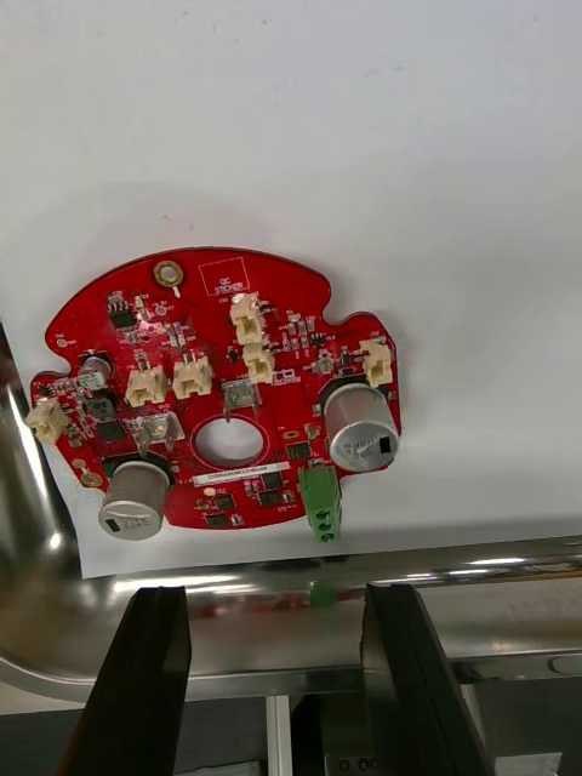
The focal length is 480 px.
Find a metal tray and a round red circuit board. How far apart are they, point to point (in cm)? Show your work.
Metal tray: at (401, 570), depth ≈ 15.3 cm
Round red circuit board: at (217, 406), depth ≈ 12.1 cm
Gap in the image plane ≈ 7.8 cm
Depth gap = 15.3 - 12.1 = 3.2 cm
Straight-line distance = sqrt(gap in the image plane^2 + depth gap^2) = sqrt(7.8^2 + 3.2^2) = 8.4 cm
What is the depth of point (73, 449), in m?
0.125
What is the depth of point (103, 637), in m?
0.142
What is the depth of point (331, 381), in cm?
11.7
